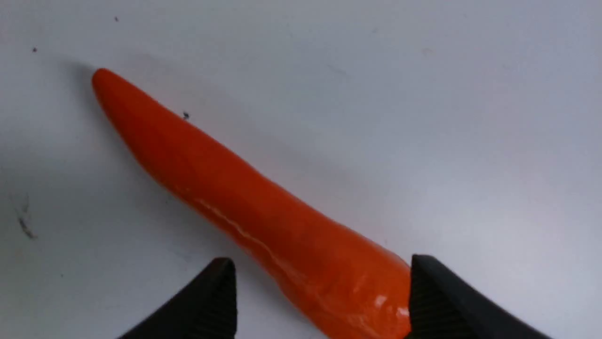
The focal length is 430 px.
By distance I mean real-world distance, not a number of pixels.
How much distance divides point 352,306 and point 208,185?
0.069 m

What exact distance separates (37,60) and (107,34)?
0.092 ft

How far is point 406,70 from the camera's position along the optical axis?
199 millimetres

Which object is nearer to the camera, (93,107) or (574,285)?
(93,107)

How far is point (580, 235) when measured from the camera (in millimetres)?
220

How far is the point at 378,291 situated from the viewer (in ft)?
0.511

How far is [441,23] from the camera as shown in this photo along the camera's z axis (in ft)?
0.666

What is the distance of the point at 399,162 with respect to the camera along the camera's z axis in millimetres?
199

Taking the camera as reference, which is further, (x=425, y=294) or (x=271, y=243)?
(x=271, y=243)

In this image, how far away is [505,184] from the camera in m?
0.211

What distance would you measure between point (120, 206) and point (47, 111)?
0.046 m

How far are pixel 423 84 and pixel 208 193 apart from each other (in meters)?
0.112

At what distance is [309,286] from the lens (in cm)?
15.8

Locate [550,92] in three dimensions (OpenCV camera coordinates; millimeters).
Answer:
(121, -43, 216)

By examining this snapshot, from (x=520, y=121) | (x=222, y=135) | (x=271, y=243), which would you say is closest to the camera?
(x=271, y=243)

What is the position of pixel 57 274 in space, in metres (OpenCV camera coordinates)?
(-0.098, 0.038, 0.167)

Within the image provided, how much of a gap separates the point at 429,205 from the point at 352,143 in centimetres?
4.7

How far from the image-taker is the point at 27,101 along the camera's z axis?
16.5 centimetres

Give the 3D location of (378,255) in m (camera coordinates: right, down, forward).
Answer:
(0.026, 0.030, 0.164)

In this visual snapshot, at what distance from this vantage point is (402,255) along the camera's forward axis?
0.199m

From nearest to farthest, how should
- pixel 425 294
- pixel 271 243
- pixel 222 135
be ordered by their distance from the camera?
pixel 425 294, pixel 271 243, pixel 222 135

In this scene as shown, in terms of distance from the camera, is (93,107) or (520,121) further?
(520,121)

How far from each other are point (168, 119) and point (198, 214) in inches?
1.65
